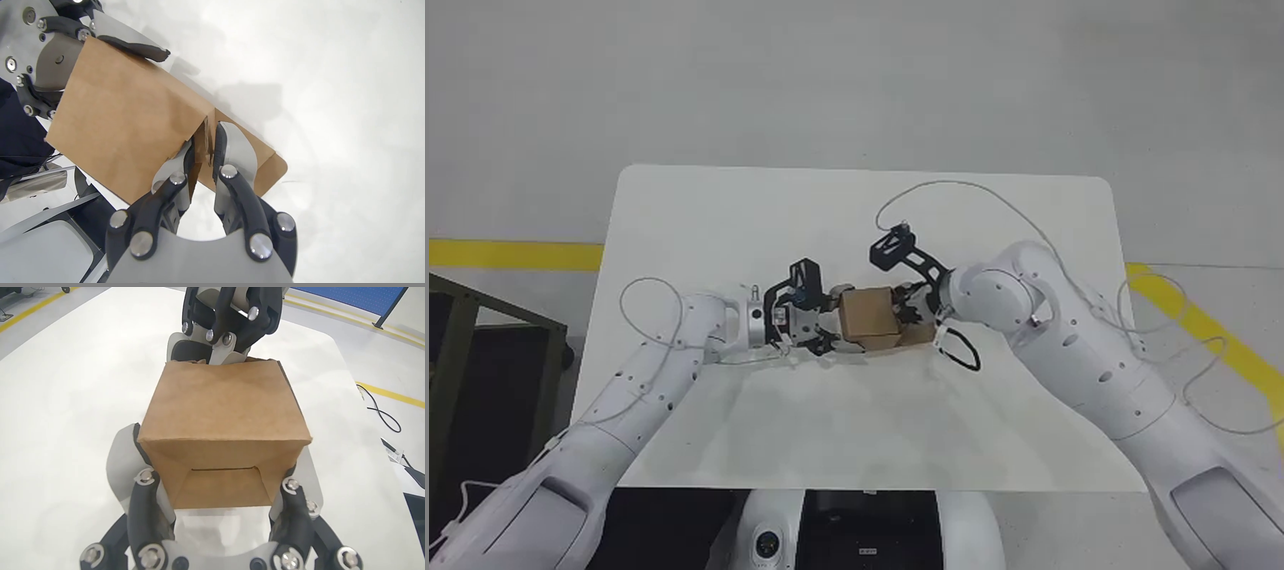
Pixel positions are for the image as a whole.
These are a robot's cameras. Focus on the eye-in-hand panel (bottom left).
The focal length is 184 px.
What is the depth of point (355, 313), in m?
2.460
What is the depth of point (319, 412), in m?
0.299
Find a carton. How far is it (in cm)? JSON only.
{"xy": [224, 405], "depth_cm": 10.0}
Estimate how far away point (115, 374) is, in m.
0.259
